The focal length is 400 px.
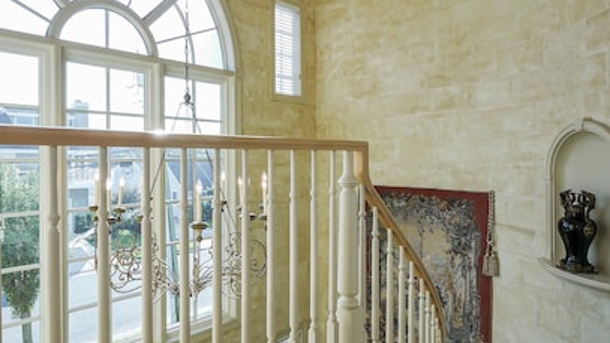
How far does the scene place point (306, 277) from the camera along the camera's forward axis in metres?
4.55

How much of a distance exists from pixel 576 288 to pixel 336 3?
3456 mm

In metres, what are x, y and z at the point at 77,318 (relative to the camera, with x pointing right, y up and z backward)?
(-1.75, -1.13, -2.87)

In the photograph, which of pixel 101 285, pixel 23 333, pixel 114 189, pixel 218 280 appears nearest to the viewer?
pixel 101 285

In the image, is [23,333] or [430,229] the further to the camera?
[430,229]

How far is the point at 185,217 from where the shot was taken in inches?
43.4

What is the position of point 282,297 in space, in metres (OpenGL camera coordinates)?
(-0.26, -1.32, -4.27)

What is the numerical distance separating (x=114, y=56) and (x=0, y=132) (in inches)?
106

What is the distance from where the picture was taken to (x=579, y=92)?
2985mm

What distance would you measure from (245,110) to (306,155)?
90cm

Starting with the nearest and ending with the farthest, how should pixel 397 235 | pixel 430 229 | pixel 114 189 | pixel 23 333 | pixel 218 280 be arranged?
pixel 218 280, pixel 397 235, pixel 23 333, pixel 114 189, pixel 430 229

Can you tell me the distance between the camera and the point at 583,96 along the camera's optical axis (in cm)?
295

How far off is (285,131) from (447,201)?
177cm

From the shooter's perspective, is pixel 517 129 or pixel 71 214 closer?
pixel 71 214

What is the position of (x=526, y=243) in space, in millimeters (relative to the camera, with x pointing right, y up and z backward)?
(1638, -543, -3389)

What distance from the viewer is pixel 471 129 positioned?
370 centimetres

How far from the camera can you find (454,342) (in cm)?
384

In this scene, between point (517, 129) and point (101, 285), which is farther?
point (517, 129)

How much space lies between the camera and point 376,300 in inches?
77.5

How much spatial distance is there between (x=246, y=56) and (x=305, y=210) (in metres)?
1.77

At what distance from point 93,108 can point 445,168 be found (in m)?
3.08

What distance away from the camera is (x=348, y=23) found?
4574mm

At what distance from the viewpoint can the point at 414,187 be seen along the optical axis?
13.4 feet
